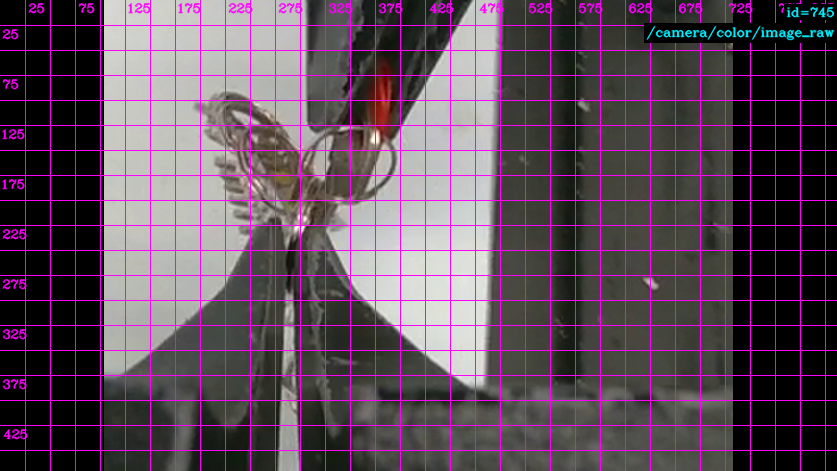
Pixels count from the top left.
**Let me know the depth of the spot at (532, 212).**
The spot at (532, 212) sits about 385 millimeters away.

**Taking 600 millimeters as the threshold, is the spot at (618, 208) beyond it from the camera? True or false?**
false

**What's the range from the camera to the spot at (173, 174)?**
377 millimeters from the camera.

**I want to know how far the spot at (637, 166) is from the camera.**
Looks like 387 millimeters.

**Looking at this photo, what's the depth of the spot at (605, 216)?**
It's about 381 millimeters away.

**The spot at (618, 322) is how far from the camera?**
It's roughly 369 millimeters from the lens.

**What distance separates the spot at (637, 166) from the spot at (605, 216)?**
It's about 30 millimeters.

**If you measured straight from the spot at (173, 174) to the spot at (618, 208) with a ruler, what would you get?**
Around 215 millimeters, point to point.

